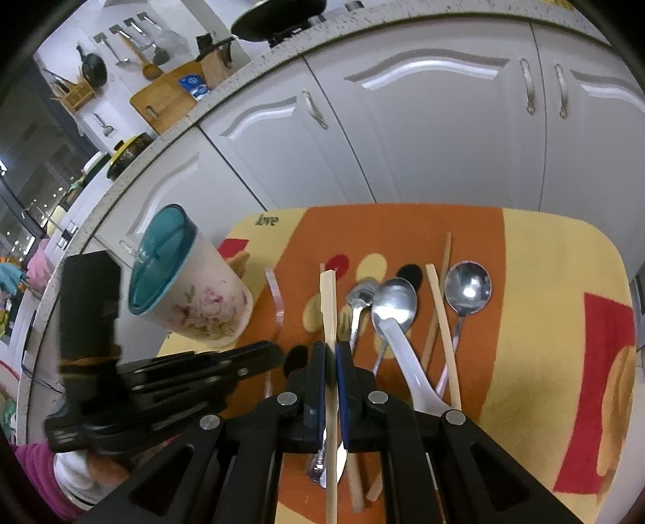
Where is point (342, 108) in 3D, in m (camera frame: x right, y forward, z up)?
(0.038, 0.436, 0.382)

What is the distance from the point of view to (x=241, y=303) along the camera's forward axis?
0.272m

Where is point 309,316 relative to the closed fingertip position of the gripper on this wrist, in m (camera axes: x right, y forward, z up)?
(-0.016, 0.117, 0.006)

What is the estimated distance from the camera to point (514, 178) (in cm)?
37.7

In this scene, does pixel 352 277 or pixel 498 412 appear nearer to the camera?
pixel 498 412

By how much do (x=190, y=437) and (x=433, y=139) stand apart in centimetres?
56.0

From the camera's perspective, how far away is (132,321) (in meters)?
0.555

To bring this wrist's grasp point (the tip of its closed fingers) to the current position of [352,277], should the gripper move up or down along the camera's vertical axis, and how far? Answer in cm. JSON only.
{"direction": "up", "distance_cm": 4.4}

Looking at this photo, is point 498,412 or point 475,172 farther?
point 475,172

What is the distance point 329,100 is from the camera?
0.426 metres

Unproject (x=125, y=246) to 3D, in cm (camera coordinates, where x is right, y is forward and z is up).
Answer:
(-53.7, 50.8, 10.5)

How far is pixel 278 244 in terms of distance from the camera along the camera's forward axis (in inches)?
13.38

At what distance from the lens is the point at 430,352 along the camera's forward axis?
6.78 inches

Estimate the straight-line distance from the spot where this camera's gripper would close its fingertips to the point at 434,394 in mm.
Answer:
85

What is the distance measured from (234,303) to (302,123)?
48.1 centimetres

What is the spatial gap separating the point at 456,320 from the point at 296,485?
18.7 centimetres

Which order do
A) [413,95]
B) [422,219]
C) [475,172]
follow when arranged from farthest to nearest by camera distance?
[475,172], [413,95], [422,219]

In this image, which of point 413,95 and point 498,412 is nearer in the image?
point 498,412

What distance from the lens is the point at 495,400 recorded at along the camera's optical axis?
130 millimetres

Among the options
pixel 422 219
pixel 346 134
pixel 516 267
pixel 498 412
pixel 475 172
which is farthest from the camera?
pixel 346 134

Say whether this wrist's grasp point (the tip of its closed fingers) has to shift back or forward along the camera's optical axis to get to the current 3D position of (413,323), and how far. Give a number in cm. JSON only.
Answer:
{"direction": "forward", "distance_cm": 6.5}

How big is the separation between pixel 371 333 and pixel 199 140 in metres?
0.796

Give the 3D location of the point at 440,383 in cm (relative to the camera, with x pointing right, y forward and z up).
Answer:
(8.3, 15.5, -7.0)

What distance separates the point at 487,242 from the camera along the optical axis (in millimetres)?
197

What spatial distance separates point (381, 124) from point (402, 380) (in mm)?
493

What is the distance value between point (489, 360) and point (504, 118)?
1.440 feet

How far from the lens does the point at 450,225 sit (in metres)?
0.227
